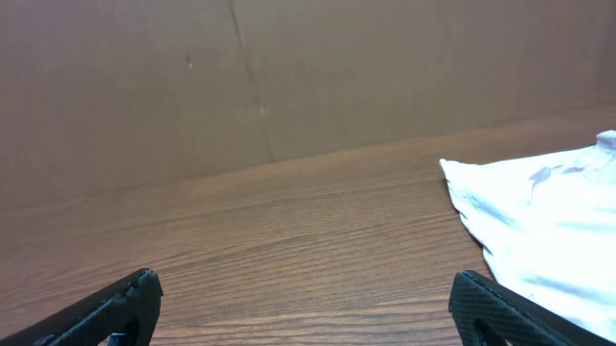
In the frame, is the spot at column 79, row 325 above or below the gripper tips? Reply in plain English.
The spot at column 79, row 325 appears below the gripper tips in the frame.

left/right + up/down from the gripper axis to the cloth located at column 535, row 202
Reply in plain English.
You'd move 10.4 inches to the right and 4.3 inches down.

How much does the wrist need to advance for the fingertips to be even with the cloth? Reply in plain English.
The cloth is 9.5 inches ahead.

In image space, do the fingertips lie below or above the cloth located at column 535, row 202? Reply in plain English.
In the image, the fingertips are below the cloth located at column 535, row 202.

